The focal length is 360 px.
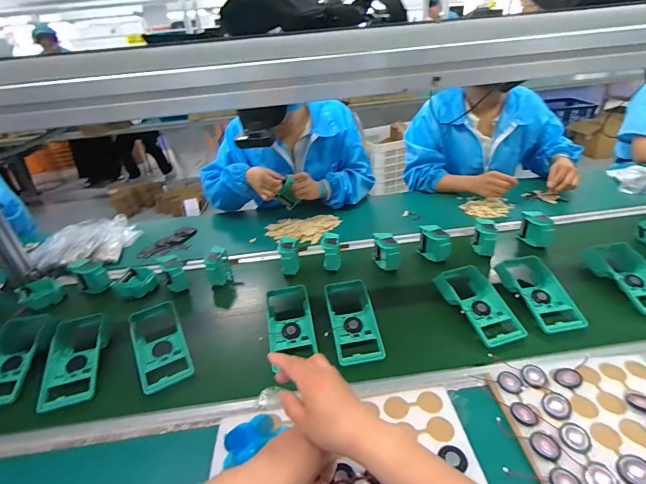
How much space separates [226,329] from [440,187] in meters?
0.853

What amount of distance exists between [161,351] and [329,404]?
43.9 centimetres

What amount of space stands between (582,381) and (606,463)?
4.66 inches

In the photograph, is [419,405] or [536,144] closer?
[419,405]

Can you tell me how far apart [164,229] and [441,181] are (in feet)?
3.145

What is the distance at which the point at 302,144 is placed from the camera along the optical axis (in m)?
1.115

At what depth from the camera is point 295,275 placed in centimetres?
87.2

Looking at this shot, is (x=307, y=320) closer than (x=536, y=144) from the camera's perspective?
Yes

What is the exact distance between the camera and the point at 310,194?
1.088m

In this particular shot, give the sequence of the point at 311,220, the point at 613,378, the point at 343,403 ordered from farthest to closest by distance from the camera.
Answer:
the point at 311,220, the point at 613,378, the point at 343,403

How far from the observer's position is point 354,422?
34.3 centimetres

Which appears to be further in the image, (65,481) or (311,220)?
(311,220)

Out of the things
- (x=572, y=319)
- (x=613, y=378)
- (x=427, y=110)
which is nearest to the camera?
(x=613, y=378)

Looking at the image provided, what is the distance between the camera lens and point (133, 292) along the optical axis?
0.839 metres

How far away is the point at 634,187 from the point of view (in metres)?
1.115

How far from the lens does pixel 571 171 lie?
1057 millimetres

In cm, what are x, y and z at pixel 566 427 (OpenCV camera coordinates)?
(32.1, 24.4, 46.4)

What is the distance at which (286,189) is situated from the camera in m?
1.062

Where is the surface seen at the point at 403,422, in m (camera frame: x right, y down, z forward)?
(0.109, 0.242, 0.480)

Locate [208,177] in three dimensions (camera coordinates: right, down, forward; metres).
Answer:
(-0.377, -0.216, 1.186)

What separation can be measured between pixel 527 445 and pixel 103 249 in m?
1.051

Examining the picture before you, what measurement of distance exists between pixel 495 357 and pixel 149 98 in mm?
603

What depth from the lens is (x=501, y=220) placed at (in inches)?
39.61
